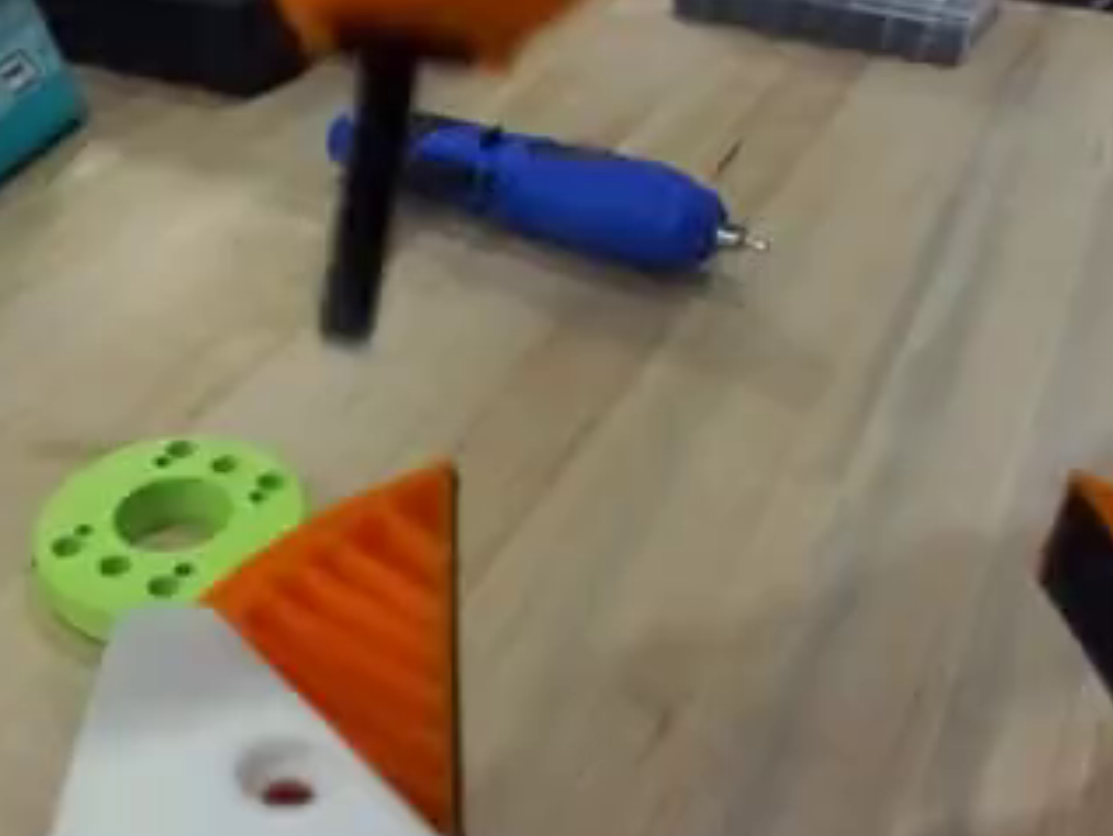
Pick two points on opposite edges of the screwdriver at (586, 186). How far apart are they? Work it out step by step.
Actual span: about 4.5 cm
Endpoints: (572, 250), (594, 151)
Span in the image = sqrt((594 - 572)^2 + (250 - 151)^2) = 101 px
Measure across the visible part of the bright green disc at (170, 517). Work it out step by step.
Actual span: about 8.9 cm
Endpoints: (39, 583), (283, 461)
Span in the image = sqrt((283 - 39)^2 + (583 - 461)^2) = 273 px
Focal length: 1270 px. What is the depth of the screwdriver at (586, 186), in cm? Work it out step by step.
Depth = focal length * actual span / span in the image = 1270 * 4.5 / 101 = 56.6 cm
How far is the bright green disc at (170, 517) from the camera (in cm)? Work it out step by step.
Depth = focal length * actual span / span in the image = 1270 * 8.9 / 273 = 41.4 cm
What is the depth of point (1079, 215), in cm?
62.3
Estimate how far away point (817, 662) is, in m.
0.391
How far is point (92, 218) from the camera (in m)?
0.623
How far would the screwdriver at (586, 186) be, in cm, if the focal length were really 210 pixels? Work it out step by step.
Depth = focal length * actual span / span in the image = 210 * 4.5 / 101 = 9.4 cm
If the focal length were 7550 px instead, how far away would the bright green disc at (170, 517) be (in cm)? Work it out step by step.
Depth = focal length * actual span / span in the image = 7550 * 8.9 / 273 = 246.1 cm
